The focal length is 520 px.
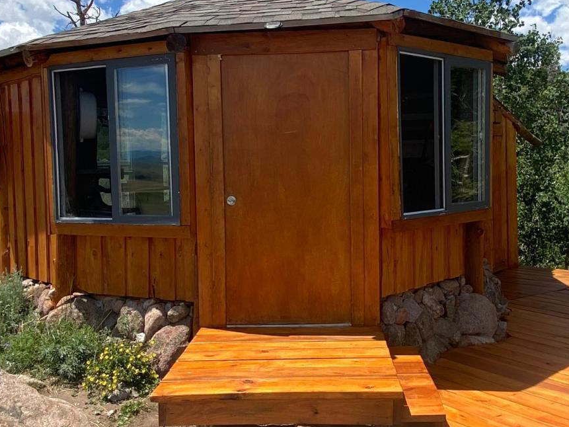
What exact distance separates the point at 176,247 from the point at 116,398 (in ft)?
3.90

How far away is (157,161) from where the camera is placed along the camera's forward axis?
13.9ft

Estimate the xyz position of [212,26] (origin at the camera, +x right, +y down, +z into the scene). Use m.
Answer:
(-0.52, -1.36, 3.77)

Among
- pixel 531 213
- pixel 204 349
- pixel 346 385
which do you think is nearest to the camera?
pixel 346 385

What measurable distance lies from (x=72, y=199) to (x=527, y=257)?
26.6 ft

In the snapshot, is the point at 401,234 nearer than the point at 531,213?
Yes

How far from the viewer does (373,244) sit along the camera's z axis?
13.0 feet

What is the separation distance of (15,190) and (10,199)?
0.22 meters

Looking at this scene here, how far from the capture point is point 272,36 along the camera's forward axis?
3893 mm

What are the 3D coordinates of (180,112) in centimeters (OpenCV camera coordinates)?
(-81, -79, 406)

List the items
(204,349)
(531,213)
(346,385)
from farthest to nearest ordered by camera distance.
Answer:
(531,213)
(204,349)
(346,385)

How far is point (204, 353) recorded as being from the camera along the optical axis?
3.62 m

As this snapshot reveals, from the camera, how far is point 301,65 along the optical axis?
3914 mm

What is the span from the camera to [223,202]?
4101 millimetres

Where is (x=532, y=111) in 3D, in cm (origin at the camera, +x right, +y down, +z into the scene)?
(488, -200, 973)

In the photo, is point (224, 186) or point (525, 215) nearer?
point (224, 186)

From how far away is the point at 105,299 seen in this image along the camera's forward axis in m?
4.86

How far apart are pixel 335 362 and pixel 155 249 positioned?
1.91 metres

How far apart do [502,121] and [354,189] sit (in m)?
3.84

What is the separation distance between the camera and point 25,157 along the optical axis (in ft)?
18.1

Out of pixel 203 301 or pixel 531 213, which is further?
pixel 531 213

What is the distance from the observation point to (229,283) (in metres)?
4.18

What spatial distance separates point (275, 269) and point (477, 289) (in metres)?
2.11
